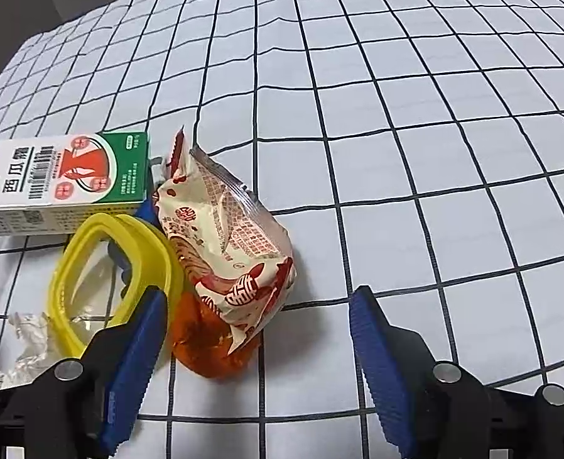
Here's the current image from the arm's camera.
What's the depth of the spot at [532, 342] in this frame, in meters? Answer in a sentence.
I'd estimate 0.132m.

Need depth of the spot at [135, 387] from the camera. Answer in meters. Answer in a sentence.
It's 0.082m away.

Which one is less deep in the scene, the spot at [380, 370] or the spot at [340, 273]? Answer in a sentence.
I'd say the spot at [380, 370].

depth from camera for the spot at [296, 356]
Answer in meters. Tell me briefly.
0.150m from the camera.

